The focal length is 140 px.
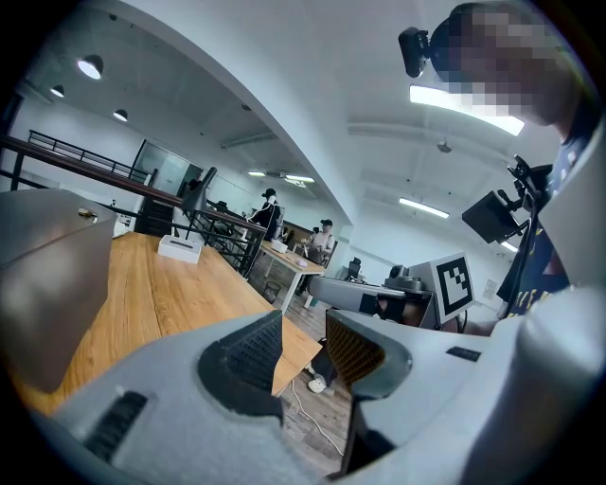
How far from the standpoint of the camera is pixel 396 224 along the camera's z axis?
3904 mm

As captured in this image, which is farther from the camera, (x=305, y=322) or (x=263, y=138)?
(x=263, y=138)

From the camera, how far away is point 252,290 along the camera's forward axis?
69.7cm

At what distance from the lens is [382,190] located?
3680 millimetres

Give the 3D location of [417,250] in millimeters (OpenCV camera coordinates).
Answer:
(3383, 275, 3512)

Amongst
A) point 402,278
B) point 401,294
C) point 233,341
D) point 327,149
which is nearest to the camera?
point 233,341

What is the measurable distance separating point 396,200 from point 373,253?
175.5 centimetres

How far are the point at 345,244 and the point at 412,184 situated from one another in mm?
2614

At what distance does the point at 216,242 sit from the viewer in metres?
3.030

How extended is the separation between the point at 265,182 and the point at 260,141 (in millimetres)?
2437

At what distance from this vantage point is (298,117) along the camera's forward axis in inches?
57.57

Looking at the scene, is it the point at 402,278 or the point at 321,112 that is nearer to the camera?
the point at 402,278

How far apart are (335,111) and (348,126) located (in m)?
0.480

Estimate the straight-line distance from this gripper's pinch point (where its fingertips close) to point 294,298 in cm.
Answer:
262.7

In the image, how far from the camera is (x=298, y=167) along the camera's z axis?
4589 mm

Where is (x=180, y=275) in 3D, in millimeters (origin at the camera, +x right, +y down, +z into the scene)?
(-522, 147, 496)

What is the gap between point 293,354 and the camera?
397 mm

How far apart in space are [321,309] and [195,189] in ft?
8.667

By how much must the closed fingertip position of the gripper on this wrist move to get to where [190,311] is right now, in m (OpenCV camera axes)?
(-0.368, 0.174, 0.256)

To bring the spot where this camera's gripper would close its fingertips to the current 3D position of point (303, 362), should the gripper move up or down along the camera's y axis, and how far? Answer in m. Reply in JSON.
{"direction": "down", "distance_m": 0.338}

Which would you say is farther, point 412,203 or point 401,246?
point 401,246

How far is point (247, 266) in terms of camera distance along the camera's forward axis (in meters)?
1.849

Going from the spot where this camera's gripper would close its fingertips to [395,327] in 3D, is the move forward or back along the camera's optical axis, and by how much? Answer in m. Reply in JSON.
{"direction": "back", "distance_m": 0.048}

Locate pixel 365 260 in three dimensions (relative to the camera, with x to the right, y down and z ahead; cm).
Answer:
(198.6, 58.4, 416.7)

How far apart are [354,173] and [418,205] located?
5.558 ft

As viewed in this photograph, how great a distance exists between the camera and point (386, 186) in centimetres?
339.8

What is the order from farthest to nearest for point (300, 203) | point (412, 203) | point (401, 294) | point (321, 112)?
point (300, 203) → point (412, 203) → point (321, 112) → point (401, 294)
